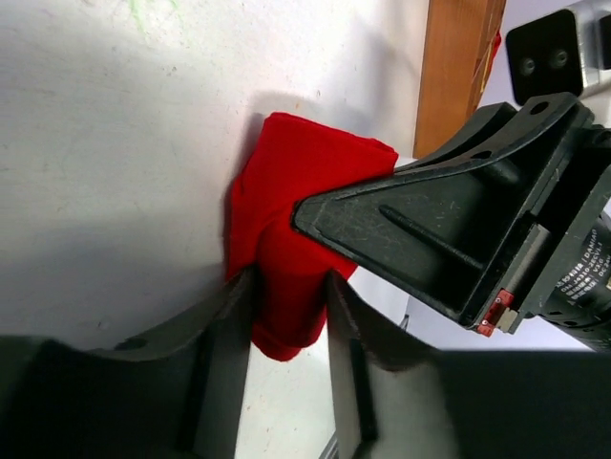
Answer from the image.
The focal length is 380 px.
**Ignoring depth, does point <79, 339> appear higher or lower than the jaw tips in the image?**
lower

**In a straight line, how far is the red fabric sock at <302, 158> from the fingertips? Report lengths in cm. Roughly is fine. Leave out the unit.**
5

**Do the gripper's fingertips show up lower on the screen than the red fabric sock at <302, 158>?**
yes

